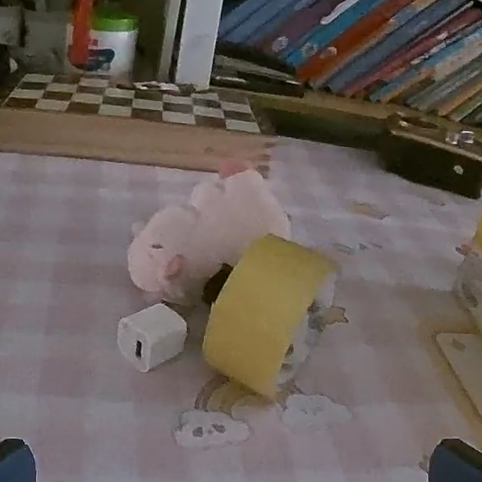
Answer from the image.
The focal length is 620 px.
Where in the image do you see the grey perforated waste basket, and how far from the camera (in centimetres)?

No grey perforated waste basket visible.

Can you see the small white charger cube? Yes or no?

Yes.

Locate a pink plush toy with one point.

(204, 230)

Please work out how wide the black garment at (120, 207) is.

Black garment not found.

